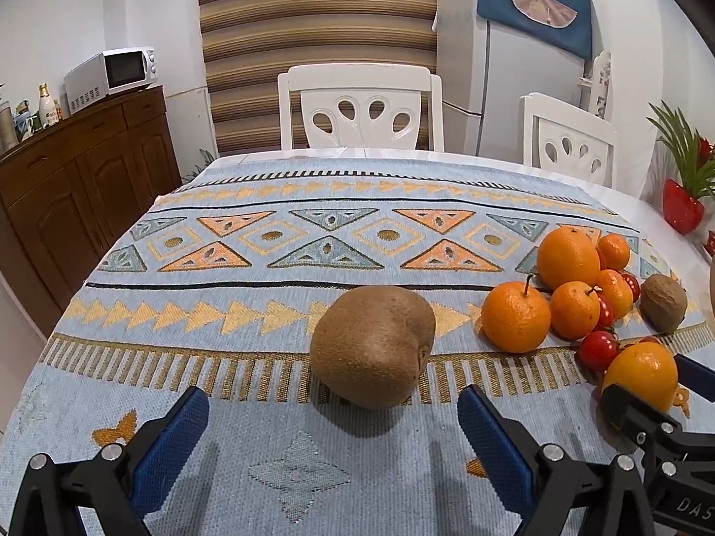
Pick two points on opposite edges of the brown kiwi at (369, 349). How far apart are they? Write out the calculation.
Actual size ≈ 5.6 cm
Endpoints: (352, 402), (391, 286)
Size in the image = √((391 - 352)² + (402 - 286)²) = 122 px
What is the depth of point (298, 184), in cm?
33.6
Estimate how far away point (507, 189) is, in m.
0.333
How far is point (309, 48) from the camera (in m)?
1.220
